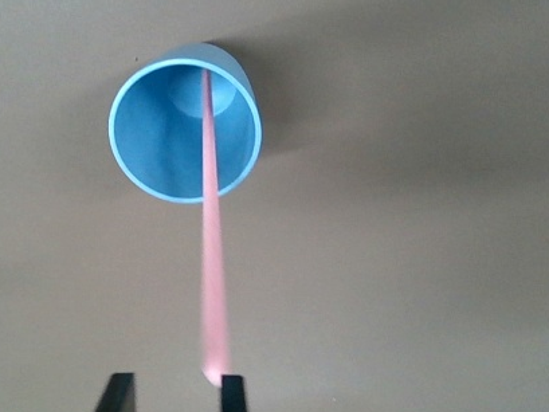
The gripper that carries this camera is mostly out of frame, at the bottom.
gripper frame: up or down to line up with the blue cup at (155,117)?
Up.
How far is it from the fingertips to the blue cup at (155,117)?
20.5 cm.
